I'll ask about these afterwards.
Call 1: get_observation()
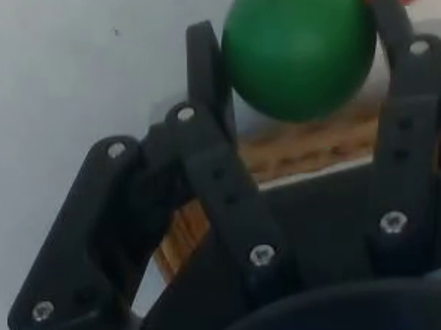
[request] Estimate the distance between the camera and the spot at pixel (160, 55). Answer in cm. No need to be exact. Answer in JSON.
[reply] {"value_cm": 44}
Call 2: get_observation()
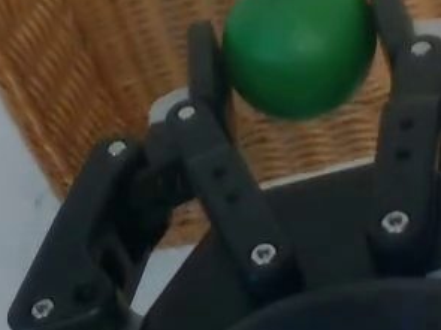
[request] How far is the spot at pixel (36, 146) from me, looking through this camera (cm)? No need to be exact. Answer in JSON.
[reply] {"value_cm": 44}
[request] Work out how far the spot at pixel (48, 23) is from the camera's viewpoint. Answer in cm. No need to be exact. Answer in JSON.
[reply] {"value_cm": 43}
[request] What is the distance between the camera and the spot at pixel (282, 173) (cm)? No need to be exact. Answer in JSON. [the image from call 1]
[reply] {"value_cm": 41}
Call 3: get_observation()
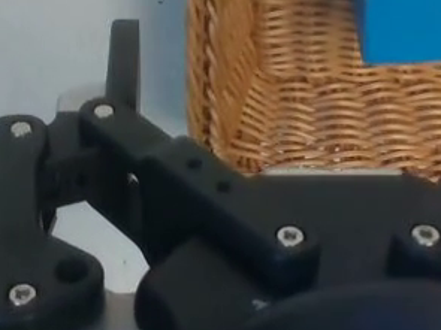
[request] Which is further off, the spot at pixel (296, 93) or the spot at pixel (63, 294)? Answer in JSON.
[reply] {"value": "spot at pixel (296, 93)"}
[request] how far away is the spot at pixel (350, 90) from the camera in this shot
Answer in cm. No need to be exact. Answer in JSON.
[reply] {"value_cm": 45}
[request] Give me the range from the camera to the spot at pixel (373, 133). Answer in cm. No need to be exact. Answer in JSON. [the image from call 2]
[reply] {"value_cm": 47}
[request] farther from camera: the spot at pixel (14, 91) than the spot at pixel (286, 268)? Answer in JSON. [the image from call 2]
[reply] {"value": true}
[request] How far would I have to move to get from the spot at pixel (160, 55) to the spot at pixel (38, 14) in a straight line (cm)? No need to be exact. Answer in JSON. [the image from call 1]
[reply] {"value_cm": 6}
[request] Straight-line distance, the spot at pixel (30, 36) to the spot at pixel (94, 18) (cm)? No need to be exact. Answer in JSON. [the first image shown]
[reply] {"value_cm": 3}
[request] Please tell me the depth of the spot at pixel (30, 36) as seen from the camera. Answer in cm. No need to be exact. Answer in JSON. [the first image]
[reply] {"value_cm": 44}
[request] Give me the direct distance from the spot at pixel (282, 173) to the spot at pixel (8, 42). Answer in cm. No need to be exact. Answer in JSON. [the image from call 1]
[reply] {"value_cm": 15}
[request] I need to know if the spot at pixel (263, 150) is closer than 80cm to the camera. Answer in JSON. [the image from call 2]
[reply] {"value": true}
